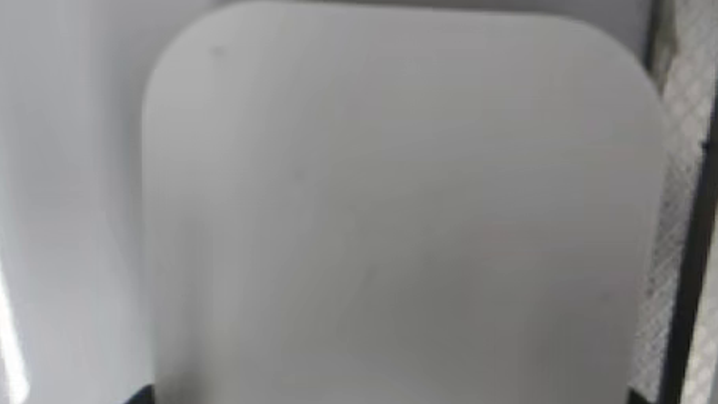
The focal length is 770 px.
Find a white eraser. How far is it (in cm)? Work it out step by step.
Location: (382, 314)
Edges: (157, 337), (633, 337)
Span in pixels = 633 - 157 = 476 px
Actual span ≈ 5.9 cm
Depth = focal length · actual span / span in pixels = 770 · 5.9 / 476 = 9.5 cm
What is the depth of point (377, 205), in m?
0.090
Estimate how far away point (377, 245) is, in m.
0.092
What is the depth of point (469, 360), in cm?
9.6
